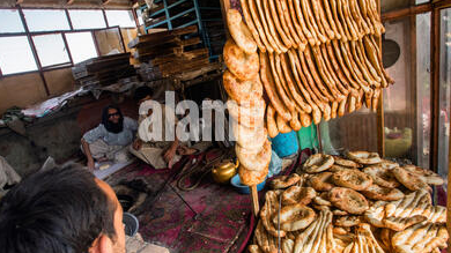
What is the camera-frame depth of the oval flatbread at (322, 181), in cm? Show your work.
Edges: (308, 184), (333, 184)
Actual span across the view ≈ 30.8 cm
Span in the image = 333 - 308 = 25 px
Focal length ≈ 240 px
Depth = focal length × actual span / span in the image = 240 × 30.8 / 25 = 295.7 cm
